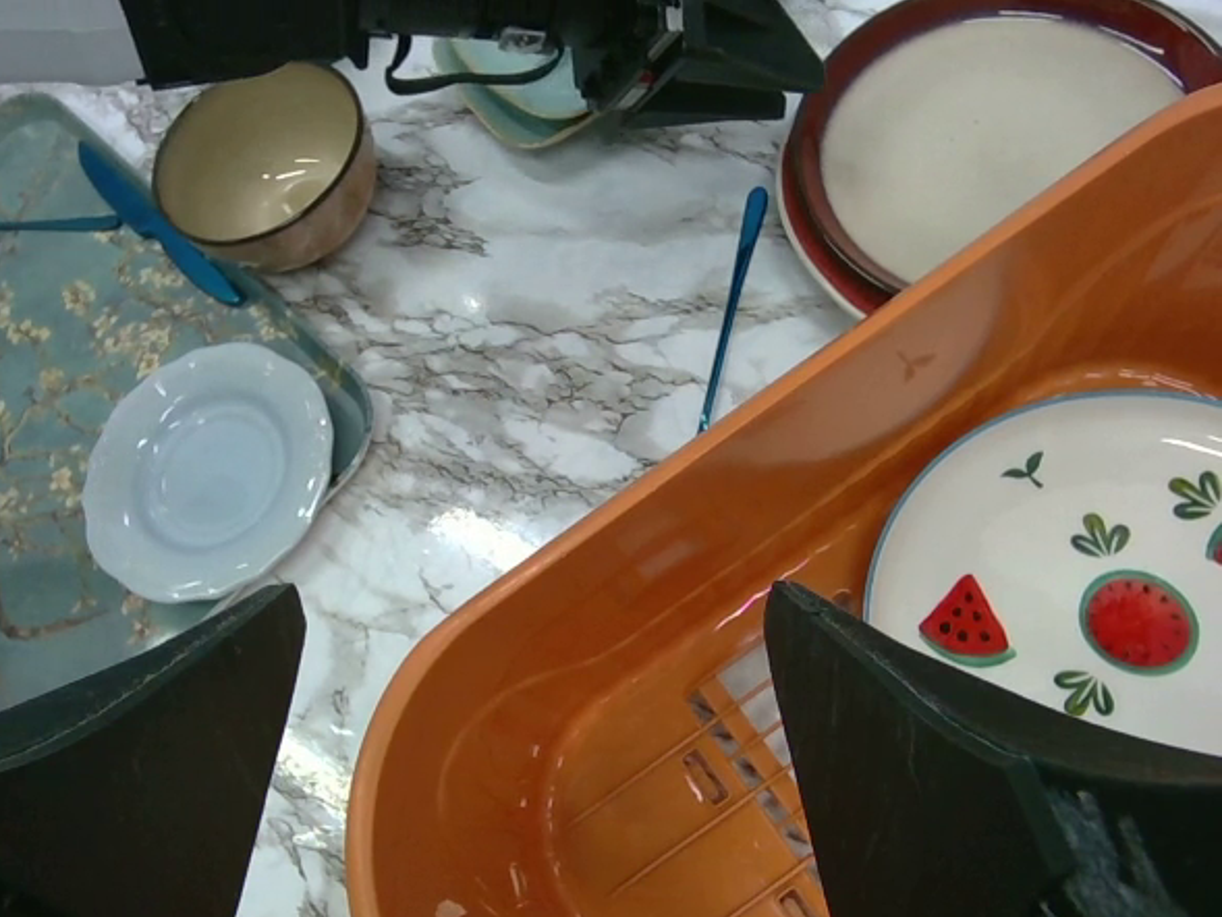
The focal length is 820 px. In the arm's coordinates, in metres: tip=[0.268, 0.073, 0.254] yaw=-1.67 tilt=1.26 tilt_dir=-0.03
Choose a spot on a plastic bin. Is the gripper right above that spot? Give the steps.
Plastic bin: pixel (579, 814)
Where the gripper would land: (656, 726)
Gap right in the picture ~ -0.035 m
Gap up in the picture ~ -0.035 m
Picture right, in the arm's axes = (cos(yaw), sin(yaw)) = (cos(-1.67), sin(-1.67)) = (-0.099, -0.995)
Picture up, in the arm's axes = (-sin(yaw), cos(yaw)) = (0.995, -0.099)
Move = gap right * picture right + gap up * picture up = -0.035 * (-0.099, -0.995) + (-0.035) * (0.995, -0.099) = (-0.031, 0.038) m
Goal = tip + move = (0.268, 0.073) + (-0.031, 0.038) = (0.237, 0.111) m
Distance to move = sqrt((-0.031)**2 + 0.038**2) = 0.049 m
Lined up (within 0.02 m)? 0.049 >= 0.02, so no
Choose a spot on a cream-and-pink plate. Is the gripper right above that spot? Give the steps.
Cream-and-pink plate: pixel (1048, 559)
Where the gripper would land: (656, 726)
Gap right in the picture ~ 0.164 m
Gap up in the picture ~ 0.059 m
Picture right, in the arm's axes = (cos(yaw), sin(yaw)) = (cos(-1.67), sin(-1.67)) = (-0.099, -0.995)
Picture up, in the arm's axes = (-sin(yaw), cos(yaw)) = (0.995, -0.099)
Move = gap right * picture right + gap up * picture up = 0.164 * (-0.099, -0.995) + 0.059 * (0.995, -0.099) = (0.042, -0.169) m
Goal = tip + move = (0.268, 0.073) + (0.042, -0.169) = (0.310, -0.096) m
Distance to move = sqrt(0.042**2 + (-0.169)**2) = 0.174 m
Lined up (within 0.02 m)? 0.174 >= 0.02, so no
